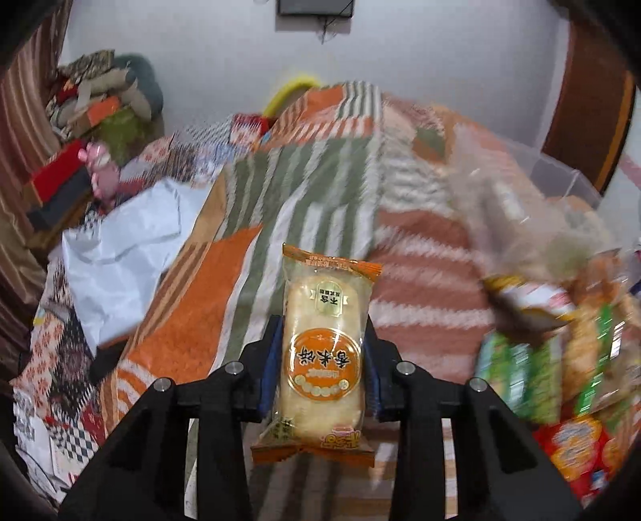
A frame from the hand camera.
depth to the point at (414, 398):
0.062 m
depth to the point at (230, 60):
0.972 m
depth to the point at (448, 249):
0.200 m
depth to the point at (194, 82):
1.018 m
